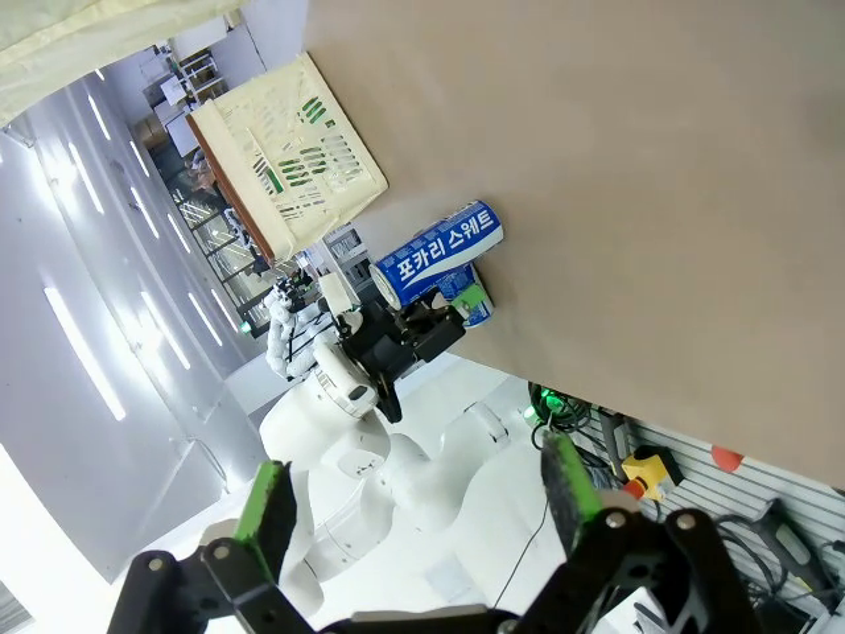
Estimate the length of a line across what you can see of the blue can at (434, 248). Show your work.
Real size ≈ 4.5 cm
Edges: (424, 232), (449, 271)
Apparent size = √((449 − 424)² + (271 − 232)²) = 46 px
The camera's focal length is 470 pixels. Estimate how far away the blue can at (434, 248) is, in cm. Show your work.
Distance from the camera = focal length × real size ÷ apparent size = 470 × 4.5 ÷ 46 = 46.0 cm
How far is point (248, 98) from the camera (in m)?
0.595
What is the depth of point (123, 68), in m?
5.075
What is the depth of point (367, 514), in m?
0.825
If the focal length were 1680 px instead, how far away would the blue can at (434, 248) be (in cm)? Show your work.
Distance from the camera = focal length × real size ÷ apparent size = 1680 × 4.5 ÷ 46 = 164.3 cm
